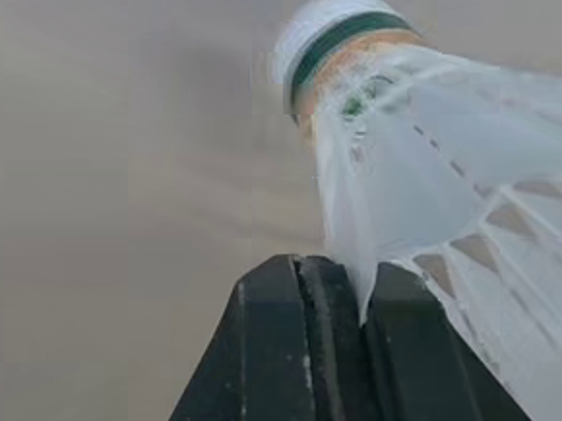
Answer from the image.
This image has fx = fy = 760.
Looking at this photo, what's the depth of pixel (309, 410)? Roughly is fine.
~6 cm.
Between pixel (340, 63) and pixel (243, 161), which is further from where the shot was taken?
Pixel (243, 161).
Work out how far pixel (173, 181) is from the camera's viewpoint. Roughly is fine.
~15 cm.
